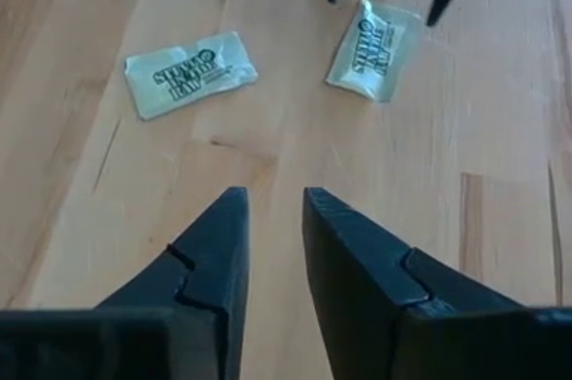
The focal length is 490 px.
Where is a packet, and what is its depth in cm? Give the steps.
Position in the image: (180, 74)
Opposite edges: (130, 91), (245, 52)
Span in pixels = √((245 − 130)² + (91 − 52)²) = 121 px
True span ≈ 6.1 cm
Distance = focal length × true span / span in pixels = 490 × 6.1 / 121 = 24.7 cm
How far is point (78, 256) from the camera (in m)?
0.206
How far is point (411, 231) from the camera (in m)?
0.219
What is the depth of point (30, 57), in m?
0.243
